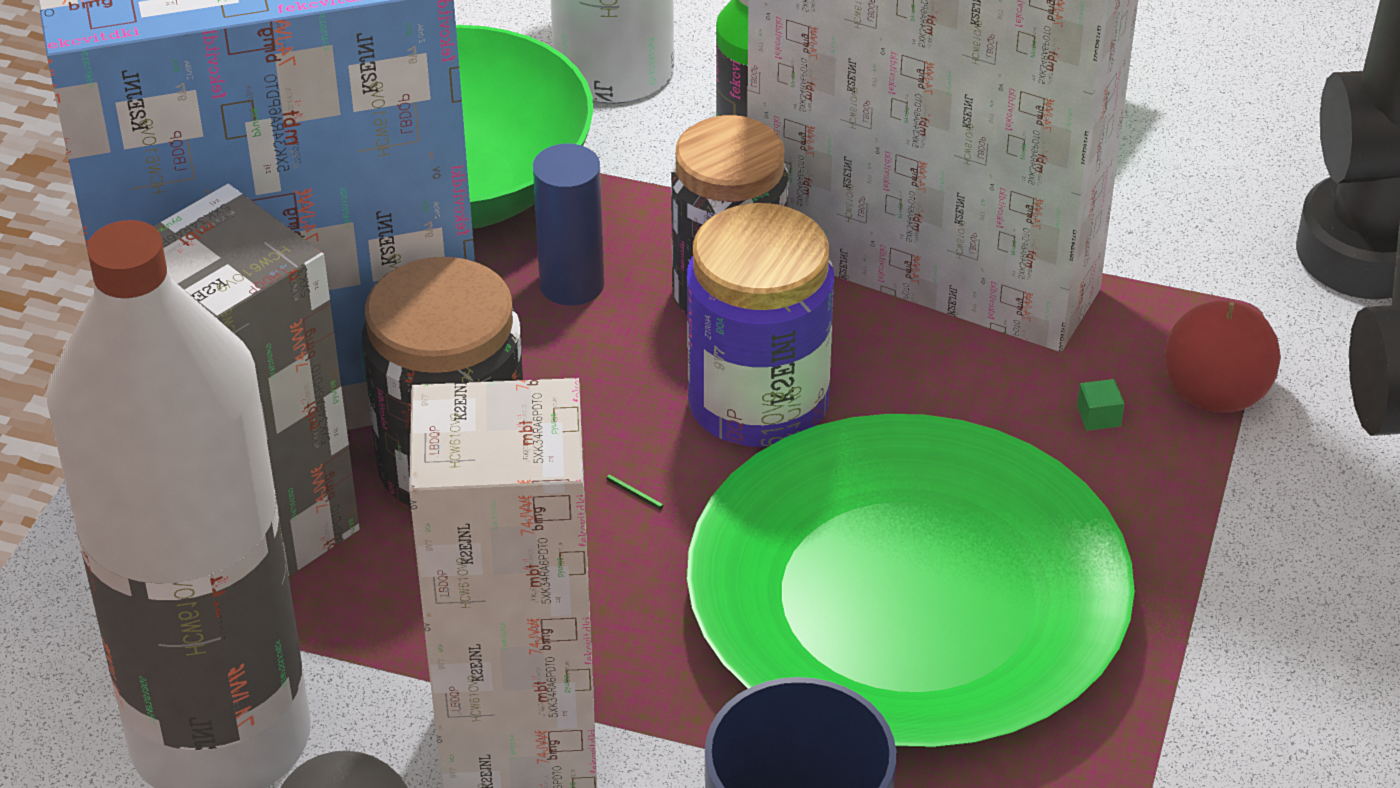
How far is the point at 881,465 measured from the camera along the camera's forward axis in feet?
4.781

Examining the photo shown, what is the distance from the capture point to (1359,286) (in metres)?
1.555

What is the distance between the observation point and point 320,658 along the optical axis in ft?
4.527

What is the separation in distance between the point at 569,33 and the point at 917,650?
18.95 inches

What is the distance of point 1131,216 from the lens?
161.6 cm

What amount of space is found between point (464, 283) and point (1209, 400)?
0.398 m

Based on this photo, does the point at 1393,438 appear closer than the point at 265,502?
No

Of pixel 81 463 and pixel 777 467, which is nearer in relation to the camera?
pixel 81 463

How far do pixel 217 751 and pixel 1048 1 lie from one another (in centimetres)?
54.2

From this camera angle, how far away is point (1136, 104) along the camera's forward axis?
5.546 ft

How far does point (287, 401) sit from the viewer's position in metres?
1.344

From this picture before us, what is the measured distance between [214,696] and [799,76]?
47.0 centimetres

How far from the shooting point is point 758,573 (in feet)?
4.618

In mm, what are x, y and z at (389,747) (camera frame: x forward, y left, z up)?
(1340, 149, -169)

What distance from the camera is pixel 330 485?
140.3 cm

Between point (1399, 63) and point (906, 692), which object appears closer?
point (906, 692)

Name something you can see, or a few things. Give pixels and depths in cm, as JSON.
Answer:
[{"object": "jar", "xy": [759, 324], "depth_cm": 141.3}, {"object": "cube", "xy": [1100, 404], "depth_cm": 147.9}]

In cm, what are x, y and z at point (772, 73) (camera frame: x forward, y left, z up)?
(150.2, -3.9, 17.2)
